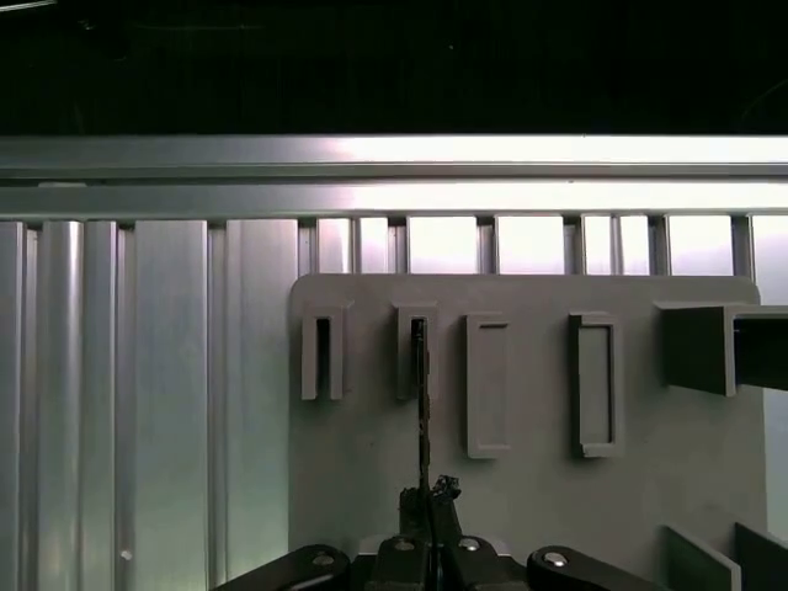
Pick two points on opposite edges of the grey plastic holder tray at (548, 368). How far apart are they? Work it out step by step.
True size ≈ 20.7 cm
Edges: (291, 431), (763, 434)
Size in the image = √((763 − 291)² + (434 − 431)²) = 472 px
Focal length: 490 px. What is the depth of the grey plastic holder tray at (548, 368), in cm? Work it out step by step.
Distance = focal length × true size / size in the image = 490 × 20.7 / 472 = 21.5 cm
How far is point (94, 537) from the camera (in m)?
0.207
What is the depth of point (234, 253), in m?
0.213
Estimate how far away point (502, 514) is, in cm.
20.8
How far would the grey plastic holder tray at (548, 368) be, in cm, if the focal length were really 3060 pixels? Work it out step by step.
Distance = focal length × true size / size in the image = 3060 × 20.7 / 472 = 134.2 cm
